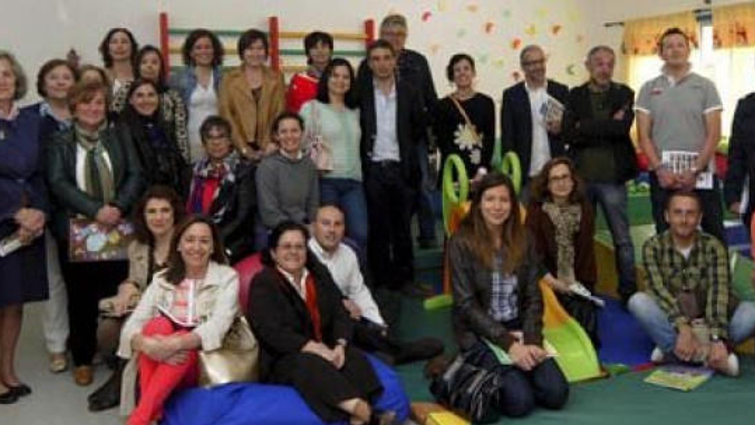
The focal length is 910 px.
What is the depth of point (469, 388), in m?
3.244
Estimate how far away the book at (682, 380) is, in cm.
367.6
